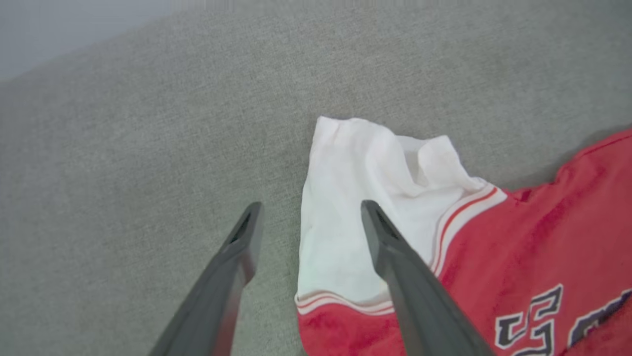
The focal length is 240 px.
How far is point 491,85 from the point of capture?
20.6cm

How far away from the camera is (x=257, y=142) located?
198 mm

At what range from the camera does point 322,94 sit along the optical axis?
206 millimetres

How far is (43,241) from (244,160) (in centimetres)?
18.6

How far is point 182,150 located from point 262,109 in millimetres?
74

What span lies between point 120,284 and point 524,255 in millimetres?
313

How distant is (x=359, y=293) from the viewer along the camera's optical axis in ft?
0.576

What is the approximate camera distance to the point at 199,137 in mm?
201

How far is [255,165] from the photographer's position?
0.194 meters

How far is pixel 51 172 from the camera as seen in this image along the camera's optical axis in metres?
0.204

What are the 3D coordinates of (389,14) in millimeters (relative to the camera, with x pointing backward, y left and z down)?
(-224, -70, -142)

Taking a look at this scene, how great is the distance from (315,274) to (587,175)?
236 mm

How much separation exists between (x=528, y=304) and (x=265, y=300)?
19.8 cm

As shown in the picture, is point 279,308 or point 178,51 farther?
point 178,51

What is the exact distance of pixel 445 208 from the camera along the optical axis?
0.184 meters

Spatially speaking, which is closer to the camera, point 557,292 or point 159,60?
point 557,292

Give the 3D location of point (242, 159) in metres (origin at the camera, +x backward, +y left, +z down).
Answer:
(-0.195, 0.057, -0.006)

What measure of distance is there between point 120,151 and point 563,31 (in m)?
0.420

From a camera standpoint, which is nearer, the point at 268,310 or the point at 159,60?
the point at 268,310

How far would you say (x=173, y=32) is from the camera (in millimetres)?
223

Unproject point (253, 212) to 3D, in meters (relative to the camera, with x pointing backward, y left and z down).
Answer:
(-0.094, 0.023, 0.017)
